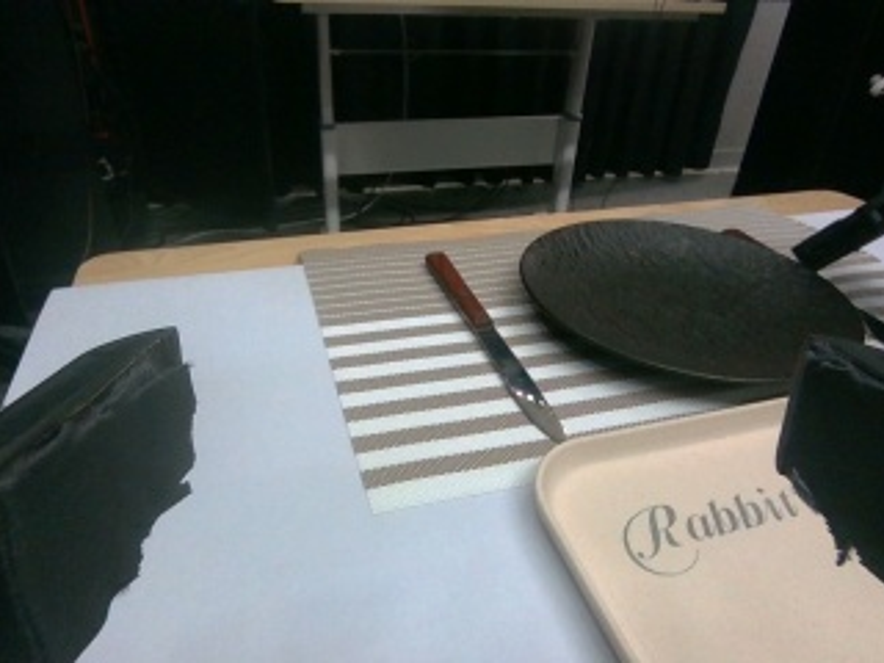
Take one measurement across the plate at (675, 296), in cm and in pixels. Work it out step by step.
True span ~ 20.3 cm
Edge pixels: (520, 263), (860, 338)
Apparent span = sqrt((860 - 520)**2 + (338 - 263)**2) = 348 px
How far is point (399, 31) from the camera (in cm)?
186.8
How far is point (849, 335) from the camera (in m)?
0.348
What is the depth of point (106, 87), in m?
1.707
